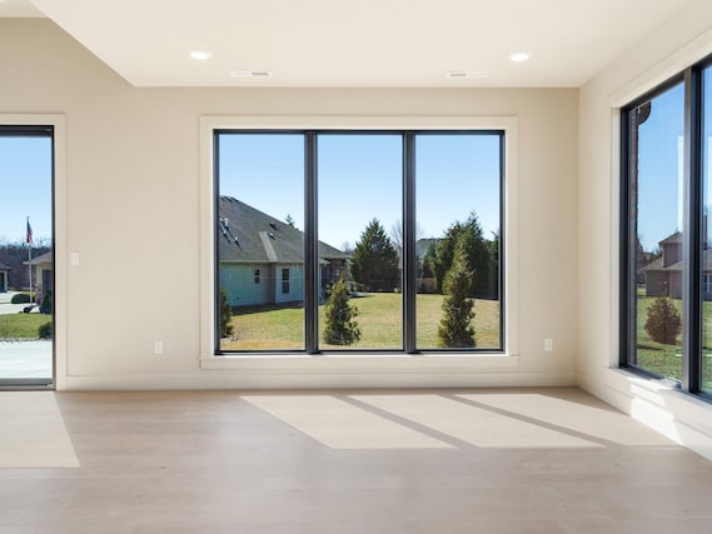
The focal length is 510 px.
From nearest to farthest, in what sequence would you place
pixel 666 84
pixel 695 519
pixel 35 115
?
pixel 695 519 < pixel 666 84 < pixel 35 115

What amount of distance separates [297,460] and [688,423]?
7.91 ft

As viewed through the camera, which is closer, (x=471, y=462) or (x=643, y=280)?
(x=471, y=462)

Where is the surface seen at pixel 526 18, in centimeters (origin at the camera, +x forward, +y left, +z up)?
(323, -108, 158)

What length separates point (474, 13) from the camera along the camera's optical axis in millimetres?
3175

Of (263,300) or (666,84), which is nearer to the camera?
(666,84)

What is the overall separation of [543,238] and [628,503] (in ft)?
8.74

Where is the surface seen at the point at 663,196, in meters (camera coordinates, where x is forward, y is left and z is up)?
(3.57, -2.18, 0.50)

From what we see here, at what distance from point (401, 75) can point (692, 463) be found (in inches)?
136

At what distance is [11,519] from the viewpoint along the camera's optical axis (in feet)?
7.73

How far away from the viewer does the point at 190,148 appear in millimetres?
4649

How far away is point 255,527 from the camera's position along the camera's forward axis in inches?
88.5

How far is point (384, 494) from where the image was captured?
2538mm

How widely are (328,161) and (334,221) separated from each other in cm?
56

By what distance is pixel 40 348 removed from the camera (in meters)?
4.79

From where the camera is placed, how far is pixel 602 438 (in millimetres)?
3325

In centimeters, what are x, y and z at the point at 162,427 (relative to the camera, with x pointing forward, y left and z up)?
(362, 136, -112)

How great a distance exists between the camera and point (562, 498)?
2.48 metres

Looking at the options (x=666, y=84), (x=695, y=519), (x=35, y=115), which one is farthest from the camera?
(x=35, y=115)

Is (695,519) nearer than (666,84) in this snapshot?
Yes

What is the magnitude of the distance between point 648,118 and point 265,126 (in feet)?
10.3

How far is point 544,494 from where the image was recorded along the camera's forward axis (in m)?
2.52

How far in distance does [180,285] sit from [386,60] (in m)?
2.62
